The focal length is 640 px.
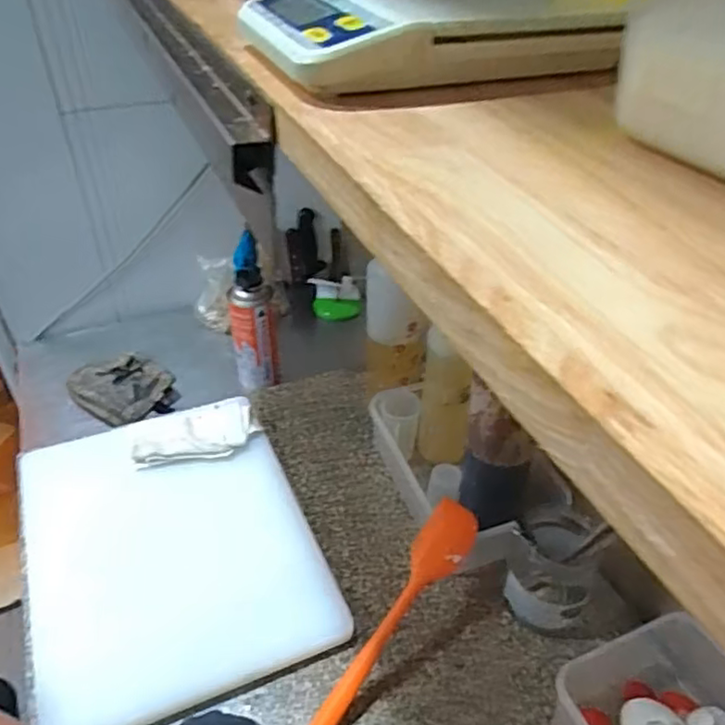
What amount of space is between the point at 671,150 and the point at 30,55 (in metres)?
1.011

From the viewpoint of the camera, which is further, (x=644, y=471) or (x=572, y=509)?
(x=572, y=509)

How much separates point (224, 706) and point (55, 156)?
0.897 m

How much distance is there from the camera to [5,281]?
119.1cm

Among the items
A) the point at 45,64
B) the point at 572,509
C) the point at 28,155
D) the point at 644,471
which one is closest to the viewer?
the point at 644,471

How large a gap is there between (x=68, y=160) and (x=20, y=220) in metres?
0.160

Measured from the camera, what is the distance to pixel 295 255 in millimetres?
1312

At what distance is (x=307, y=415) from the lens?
3.141 feet

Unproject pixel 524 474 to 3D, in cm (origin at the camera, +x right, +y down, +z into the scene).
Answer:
(18.5, 12.8, 72.7)

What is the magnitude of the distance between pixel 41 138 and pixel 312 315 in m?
0.530

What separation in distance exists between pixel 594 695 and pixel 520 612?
0.330ft

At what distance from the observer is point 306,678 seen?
24.81 inches

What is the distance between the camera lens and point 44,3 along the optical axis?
2.937 ft

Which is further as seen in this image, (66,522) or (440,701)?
(66,522)

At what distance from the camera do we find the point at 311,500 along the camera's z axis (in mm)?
816

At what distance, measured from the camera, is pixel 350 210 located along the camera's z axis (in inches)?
8.57

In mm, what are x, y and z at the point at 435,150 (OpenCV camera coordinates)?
(26, -74, 228)

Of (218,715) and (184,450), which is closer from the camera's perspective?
(218,715)

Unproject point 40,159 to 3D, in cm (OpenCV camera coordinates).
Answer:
(-53.2, -33.4, 108.3)

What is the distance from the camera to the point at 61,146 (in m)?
1.059

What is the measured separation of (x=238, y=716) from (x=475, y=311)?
582 mm

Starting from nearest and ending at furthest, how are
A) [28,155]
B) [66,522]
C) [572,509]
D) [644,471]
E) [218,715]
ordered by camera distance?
[644,471]
[218,715]
[572,509]
[66,522]
[28,155]

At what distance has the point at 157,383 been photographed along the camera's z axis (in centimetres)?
100.2
